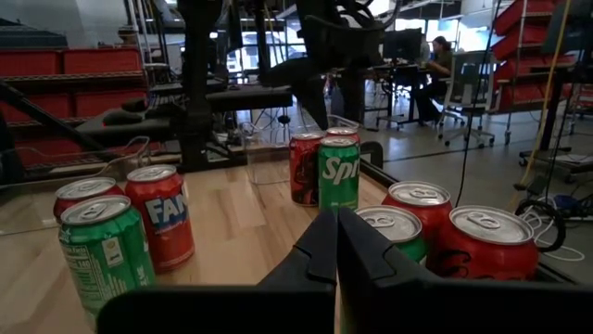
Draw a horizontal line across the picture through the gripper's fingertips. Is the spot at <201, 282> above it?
no
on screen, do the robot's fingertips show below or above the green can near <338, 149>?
below
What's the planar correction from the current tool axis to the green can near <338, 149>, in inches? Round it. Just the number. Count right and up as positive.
(2, -3)
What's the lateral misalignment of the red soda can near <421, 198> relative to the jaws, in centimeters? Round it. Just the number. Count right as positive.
10
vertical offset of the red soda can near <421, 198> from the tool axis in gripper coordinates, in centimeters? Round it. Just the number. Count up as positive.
-6
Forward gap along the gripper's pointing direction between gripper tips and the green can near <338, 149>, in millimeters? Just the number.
333
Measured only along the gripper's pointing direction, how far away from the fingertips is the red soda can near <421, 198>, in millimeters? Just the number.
151
